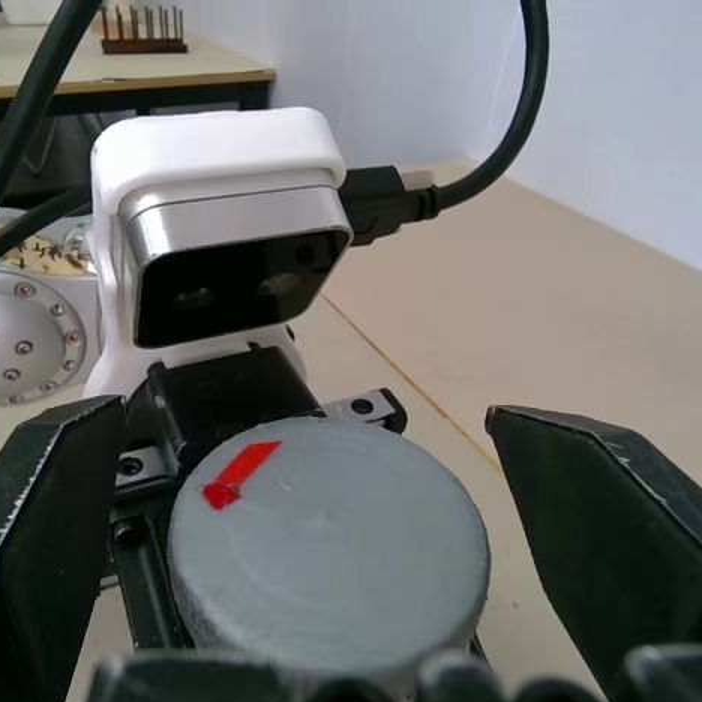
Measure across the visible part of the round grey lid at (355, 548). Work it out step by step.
Real size ≈ 4.8 cm
Endpoints: (169, 540), (488, 555)
Apparent size = √((488 − 169)² + (555 − 540)²) = 319 px
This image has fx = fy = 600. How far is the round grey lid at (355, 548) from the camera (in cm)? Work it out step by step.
Depth = focal length × real size ÷ apparent size = 600 × 4.8 ÷ 319 = 9.0 cm
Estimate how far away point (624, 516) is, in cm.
6.9
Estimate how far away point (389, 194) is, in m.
0.130
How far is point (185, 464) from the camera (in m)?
0.127
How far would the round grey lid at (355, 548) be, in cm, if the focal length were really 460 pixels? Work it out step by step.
Depth = focal length × real size ÷ apparent size = 460 × 4.8 ÷ 319 = 6.9 cm
